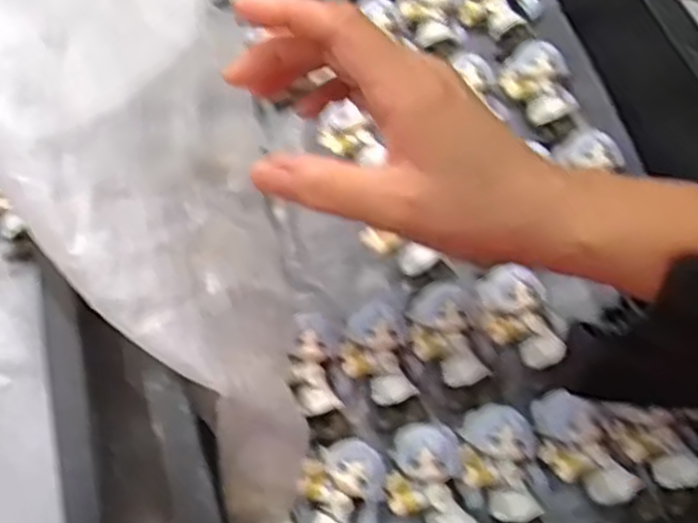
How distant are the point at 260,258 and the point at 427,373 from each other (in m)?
0.11

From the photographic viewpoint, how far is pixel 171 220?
13.65 inches

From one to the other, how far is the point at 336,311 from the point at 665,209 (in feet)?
0.57

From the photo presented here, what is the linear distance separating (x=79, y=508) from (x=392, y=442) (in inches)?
6.59

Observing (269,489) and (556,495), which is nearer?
(269,489)

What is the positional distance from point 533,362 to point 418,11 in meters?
0.22

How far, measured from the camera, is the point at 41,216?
296 mm

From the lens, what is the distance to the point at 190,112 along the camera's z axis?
38.6 cm

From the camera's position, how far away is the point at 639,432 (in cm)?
41.7

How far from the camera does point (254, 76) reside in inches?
12.30

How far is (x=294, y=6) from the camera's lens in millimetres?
283

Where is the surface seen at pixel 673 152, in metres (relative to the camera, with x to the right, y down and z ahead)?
(0.159, -0.059, 0.443)

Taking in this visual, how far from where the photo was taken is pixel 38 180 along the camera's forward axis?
29.7 centimetres

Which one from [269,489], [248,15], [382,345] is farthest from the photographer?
[382,345]

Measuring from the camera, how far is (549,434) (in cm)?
41.5

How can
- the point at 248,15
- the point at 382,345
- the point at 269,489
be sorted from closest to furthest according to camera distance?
the point at 248,15, the point at 269,489, the point at 382,345

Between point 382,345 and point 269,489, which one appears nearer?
point 269,489

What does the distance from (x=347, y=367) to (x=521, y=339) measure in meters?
0.09

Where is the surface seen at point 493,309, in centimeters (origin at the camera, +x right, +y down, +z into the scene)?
(7.0, 2.3, 43.3)

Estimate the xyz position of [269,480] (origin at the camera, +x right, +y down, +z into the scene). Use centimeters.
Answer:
(-4.1, 10.2, 36.7)

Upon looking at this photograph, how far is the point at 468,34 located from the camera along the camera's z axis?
49.9 cm

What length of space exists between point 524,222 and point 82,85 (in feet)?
0.65
